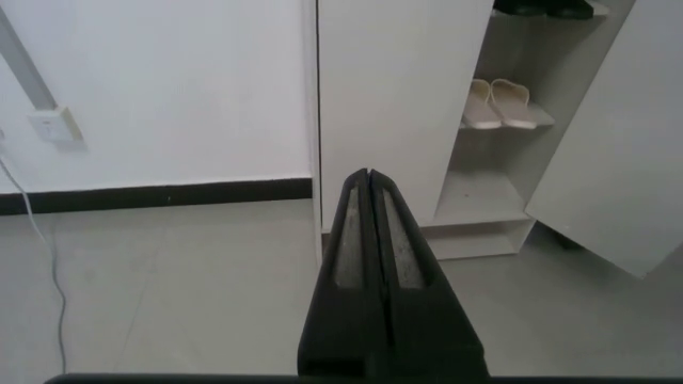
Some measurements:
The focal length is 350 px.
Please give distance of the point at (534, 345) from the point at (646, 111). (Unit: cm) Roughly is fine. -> 56 centimetres
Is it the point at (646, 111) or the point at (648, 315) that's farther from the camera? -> the point at (648, 315)
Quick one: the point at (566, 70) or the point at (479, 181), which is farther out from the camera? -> the point at (479, 181)
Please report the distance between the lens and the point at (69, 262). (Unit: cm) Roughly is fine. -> 97 centimetres
